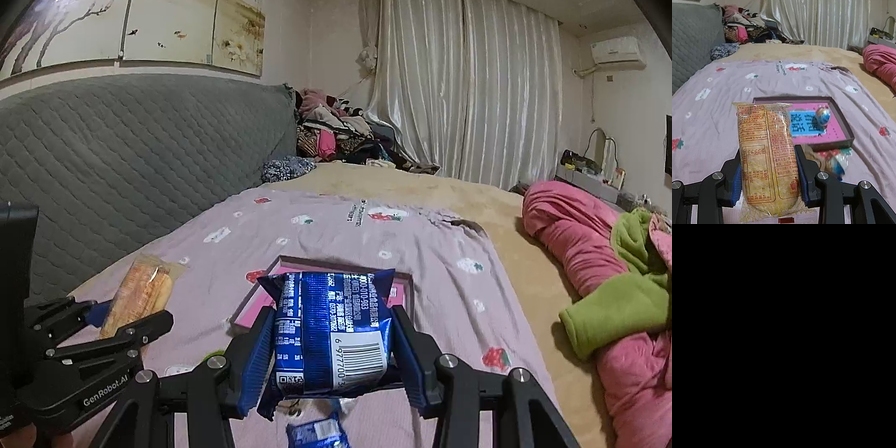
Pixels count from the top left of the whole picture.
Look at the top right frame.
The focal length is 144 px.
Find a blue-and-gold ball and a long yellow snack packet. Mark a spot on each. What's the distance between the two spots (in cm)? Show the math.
Blue-and-gold ball: pixel (823, 116), depth: about 41.2 cm
Long yellow snack packet: pixel (767, 149), depth: about 9.6 cm
Offset across the image: about 15.8 cm
Depth offset = 41.2 - 9.6 = 31.6 cm
Distance = sqrt(offset across the image^2 + depth offset^2) = sqrt(15.8^2 + 31.6^2) = 35.3 cm
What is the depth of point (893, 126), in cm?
40.8
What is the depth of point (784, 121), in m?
0.109
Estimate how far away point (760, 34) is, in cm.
172.3
